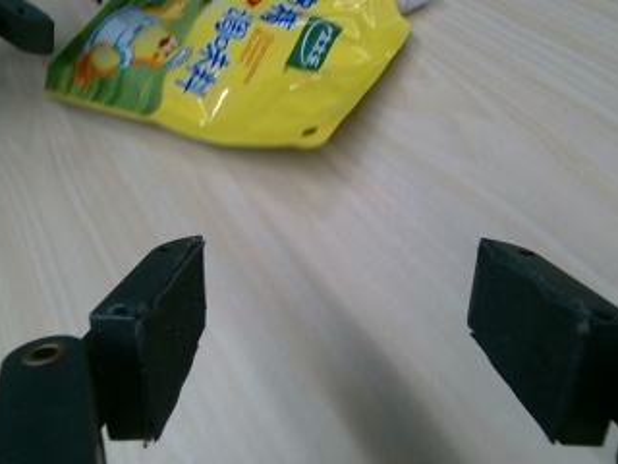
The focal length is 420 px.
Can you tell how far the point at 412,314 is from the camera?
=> 153 mm.
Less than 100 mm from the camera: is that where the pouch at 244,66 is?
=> Nope.
